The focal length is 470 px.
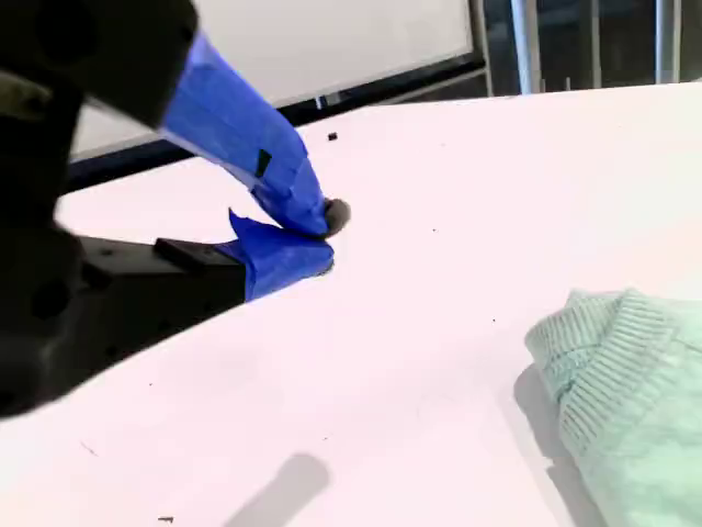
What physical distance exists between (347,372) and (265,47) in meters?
0.909

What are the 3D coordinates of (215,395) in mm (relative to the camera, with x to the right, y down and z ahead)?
(-57, 56, 171)

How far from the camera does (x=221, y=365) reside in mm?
188

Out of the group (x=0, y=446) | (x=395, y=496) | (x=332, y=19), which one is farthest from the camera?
(x=332, y=19)

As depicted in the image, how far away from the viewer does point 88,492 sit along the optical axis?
14.1 centimetres

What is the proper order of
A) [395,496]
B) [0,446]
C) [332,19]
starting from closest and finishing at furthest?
[395,496] < [0,446] < [332,19]

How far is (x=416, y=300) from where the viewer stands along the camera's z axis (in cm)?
19.9

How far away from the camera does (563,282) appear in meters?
0.186

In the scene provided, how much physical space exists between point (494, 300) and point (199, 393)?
117 millimetres

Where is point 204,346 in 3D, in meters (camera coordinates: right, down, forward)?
(-0.074, 0.044, 0.205)

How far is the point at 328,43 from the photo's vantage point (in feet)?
3.180

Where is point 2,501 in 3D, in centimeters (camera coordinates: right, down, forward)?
(-11.2, 8.2, 14.6)

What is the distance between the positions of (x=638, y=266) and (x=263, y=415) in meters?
0.150

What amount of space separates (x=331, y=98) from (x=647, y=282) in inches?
36.86

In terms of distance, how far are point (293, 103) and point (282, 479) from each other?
3.116ft

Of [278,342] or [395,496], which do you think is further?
[278,342]

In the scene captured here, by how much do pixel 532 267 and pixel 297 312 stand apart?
10.5cm

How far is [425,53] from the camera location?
1082 mm

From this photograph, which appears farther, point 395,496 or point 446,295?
point 446,295

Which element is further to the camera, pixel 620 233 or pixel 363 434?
pixel 620 233

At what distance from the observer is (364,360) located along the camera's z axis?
0.169 meters

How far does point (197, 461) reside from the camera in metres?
0.142

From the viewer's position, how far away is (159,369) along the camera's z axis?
196 millimetres
